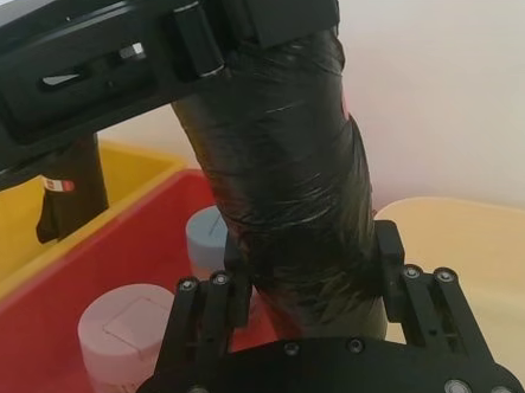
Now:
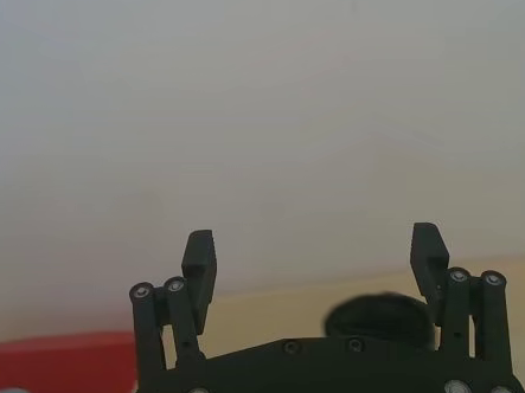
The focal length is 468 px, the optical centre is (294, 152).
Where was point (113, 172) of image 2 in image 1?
[388, 36]
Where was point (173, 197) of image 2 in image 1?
[440, 78]
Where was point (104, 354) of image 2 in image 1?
hidden
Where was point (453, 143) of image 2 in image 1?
out of view
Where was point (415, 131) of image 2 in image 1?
out of view
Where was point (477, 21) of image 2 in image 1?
out of view
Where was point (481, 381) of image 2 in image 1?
on the gripper
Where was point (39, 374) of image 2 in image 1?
hidden
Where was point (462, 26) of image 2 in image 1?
out of view
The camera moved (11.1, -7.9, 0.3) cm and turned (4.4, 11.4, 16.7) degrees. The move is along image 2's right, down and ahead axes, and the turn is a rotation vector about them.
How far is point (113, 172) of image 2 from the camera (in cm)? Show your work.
Same point in image 1: (388, 36)
Lens distortion: small
With the camera's turn undone = (388, 36) rotated by (-4.4, -11.4, -16.7) degrees = (263, 66)
Disparity in x = 263 - 113 = 150 px
Pixels from centre = 263 - 294 = -31 px
Depth = (focal length * move right - pixels from centre * move ahead) / disparity = (468 * 11.1 - (-31) * 0.3) / 150 = (5194.8 - (-9.3)) / 150 = 5204.1 / 150 = 34.7 cm
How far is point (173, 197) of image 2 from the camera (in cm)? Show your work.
Same point in image 1: (440, 78)
Lens distortion: small
With the camera's turn undone = (440, 78) rotated by (-4.4, -11.4, -16.7) degrees = (322, 92)
Disparity in x = 322 - 173 = 149 px
Pixels from centre = 322 - 294 = 28 px
Depth = (focal length * move right - pixels from centre * move ahead) / disparity = (468 * 11.1 - 28 * 0.3) / 149 = (5194.8 - 8.4) / 149 = 5186.4 / 149 = 34.8 cm
